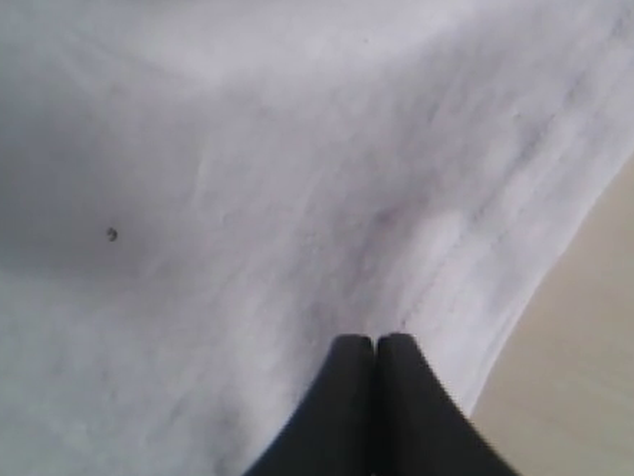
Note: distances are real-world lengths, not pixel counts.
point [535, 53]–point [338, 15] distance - 50 millimetres.
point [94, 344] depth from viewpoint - 183 millimetres.
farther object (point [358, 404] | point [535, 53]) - Point [535, 53].
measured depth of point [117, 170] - 182 millimetres.
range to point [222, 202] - 179 millimetres.
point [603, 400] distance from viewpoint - 169 millimetres.
